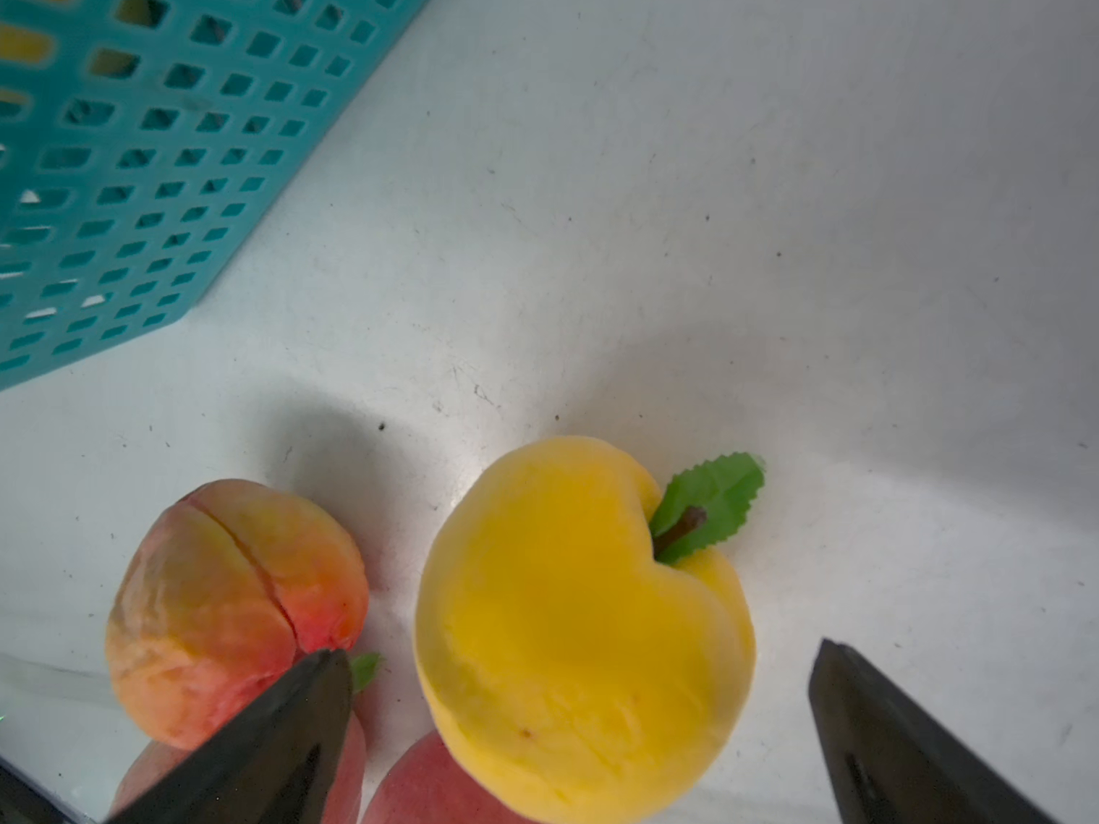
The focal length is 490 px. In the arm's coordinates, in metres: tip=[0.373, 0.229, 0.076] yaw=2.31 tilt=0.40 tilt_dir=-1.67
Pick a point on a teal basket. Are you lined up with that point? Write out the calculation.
Teal basket: pixel (119, 103)
Where the gripper would land: (579, 677)
Offset right in the image ≈ -0.086 m
Offset up in the image ≈ 0.100 m
Image right, in the arm's axes = (cos(yaw), sin(yaw)) = (cos(2.31), sin(2.31)) = (-0.674, 0.739)
Image up, in the arm's axes = (-sin(yaw), cos(yaw)) = (-0.739, -0.674)
Move = offset right × image right + offset up × image up = -0.086 × (-0.674, 0.739) + 0.100 × (-0.739, -0.674) = (-0.016, -0.131) m
Target = tip + move = (0.373, 0.229) + (-0.016, -0.131) = (0.357, 0.098) m
Length of the move = √((-0.016)² + (-0.131)²) = 0.132 m
Lined up (within 0.02 m)? 0.132 ≥ 0.02, so no
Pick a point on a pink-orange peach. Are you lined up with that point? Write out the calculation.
Pink-orange peach: pixel (244, 585)
Where the gripper would land: (579, 677)
Offset right in the image ≈ -0.102 m
Offset up in the image ≈ -0.006 m, ignoring height (the point only appears above the landing spot because of the viewpoint)
Image right, in the arm's axes = (cos(yaw), sin(yaw)) = (cos(2.31), sin(2.31)) = (-0.674, 0.739)
Image up, in the arm's axes = (-sin(yaw), cos(yaw)) = (-0.739, -0.674)
Move = offset right × image right + offset up × image up = -0.102 × (-0.674, 0.739) + (-0.006) × (-0.739, -0.674) = (0.073, -0.071) m
Target = tip + move = (0.373, 0.229) + (0.073, -0.071) = (0.446, 0.158) m
Length of the move = √(0.073² + (-0.071)²) = 0.102 m
Lined up (within 0.02 m)? 0.102 ≥ 0.02, so no
